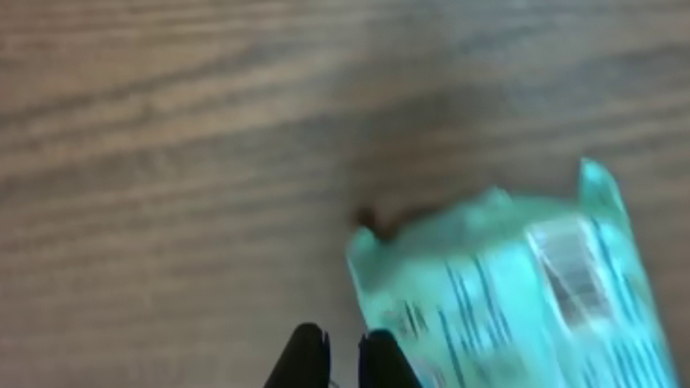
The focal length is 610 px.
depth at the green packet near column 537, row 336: 15.7 centimetres
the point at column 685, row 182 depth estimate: 17.2 centimetres
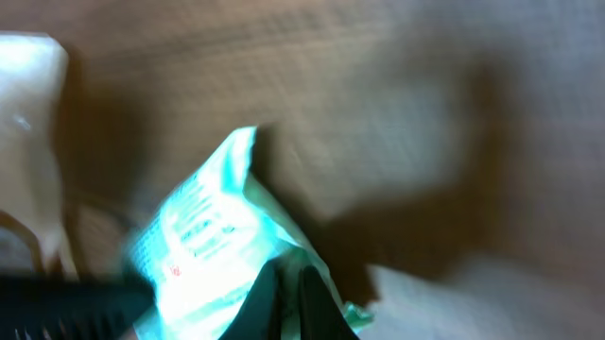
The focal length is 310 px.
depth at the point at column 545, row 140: 7.4 centimetres
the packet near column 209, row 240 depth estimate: 11.2 centimetres
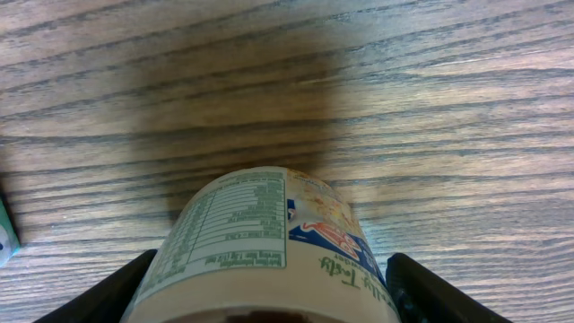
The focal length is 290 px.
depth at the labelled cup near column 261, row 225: 6.8 centimetres
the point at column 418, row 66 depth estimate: 8.8 centimetres
